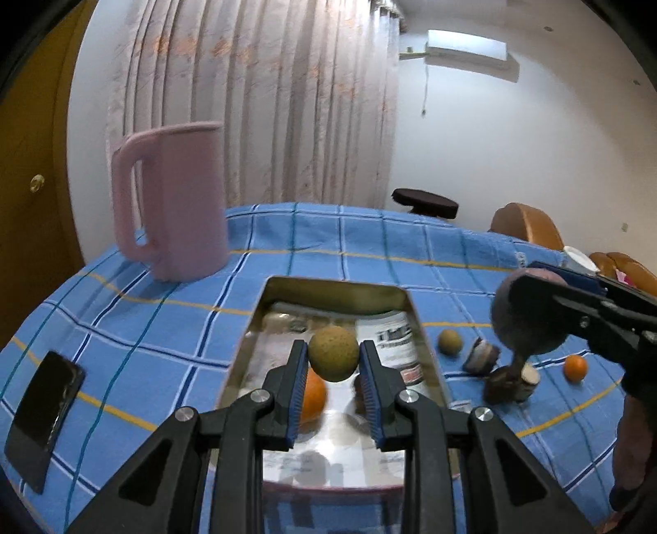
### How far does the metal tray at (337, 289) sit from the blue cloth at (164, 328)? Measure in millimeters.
196 mm

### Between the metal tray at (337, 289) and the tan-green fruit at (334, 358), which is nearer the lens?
the tan-green fruit

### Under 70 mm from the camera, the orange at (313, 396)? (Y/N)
N

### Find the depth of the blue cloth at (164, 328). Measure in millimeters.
227 mm

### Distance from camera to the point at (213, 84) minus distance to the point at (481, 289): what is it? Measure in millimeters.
311 mm

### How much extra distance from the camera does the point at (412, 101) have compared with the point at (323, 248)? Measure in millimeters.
1592 mm

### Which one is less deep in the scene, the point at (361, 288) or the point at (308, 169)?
the point at (361, 288)

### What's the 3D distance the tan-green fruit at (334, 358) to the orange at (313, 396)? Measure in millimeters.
66 mm

